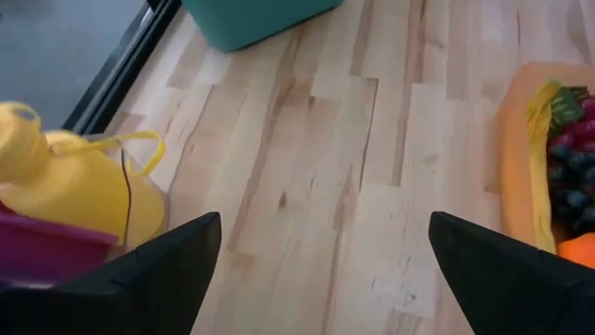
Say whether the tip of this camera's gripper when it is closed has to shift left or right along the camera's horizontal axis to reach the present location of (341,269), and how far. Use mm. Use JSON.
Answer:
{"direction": "right", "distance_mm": 33}

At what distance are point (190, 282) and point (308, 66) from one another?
15.71 inches

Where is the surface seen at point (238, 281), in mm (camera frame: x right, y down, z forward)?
(-64, 116, 315)

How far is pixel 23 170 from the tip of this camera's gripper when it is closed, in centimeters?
22.1

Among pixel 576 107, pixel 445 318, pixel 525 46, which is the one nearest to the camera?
pixel 445 318

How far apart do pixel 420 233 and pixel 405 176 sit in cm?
6.7

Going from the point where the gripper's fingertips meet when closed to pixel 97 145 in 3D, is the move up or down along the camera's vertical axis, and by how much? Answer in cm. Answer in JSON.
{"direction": "up", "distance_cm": 3.9}

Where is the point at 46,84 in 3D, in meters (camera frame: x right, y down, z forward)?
(-1.432, -0.487, 1.678)

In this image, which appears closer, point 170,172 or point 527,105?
point 527,105

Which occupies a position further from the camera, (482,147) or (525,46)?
(525,46)

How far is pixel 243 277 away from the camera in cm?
31.6

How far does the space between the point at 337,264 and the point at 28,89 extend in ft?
7.05

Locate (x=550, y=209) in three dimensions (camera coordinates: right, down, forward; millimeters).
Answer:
(253, 40, 300)

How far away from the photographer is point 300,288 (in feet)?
1.00

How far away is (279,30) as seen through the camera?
1.502 feet

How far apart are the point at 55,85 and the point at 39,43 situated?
0.44 meters

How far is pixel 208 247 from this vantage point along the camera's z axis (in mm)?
94

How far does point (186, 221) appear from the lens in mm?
350

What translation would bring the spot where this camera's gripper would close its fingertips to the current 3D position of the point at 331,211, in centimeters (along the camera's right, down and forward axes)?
(2.5, 2.7, 22.9)

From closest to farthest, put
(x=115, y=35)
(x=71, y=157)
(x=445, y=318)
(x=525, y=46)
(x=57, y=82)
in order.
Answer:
(x=71, y=157) < (x=445, y=318) < (x=525, y=46) < (x=57, y=82) < (x=115, y=35)

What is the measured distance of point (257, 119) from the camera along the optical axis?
40.3 centimetres

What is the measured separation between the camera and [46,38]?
1.86 meters

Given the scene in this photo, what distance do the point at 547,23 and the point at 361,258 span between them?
43.5 centimetres

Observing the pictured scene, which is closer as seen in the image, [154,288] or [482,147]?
[154,288]

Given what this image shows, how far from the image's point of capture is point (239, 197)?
14.01 inches

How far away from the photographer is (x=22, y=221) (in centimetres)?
21.8

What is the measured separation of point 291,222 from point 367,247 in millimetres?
86
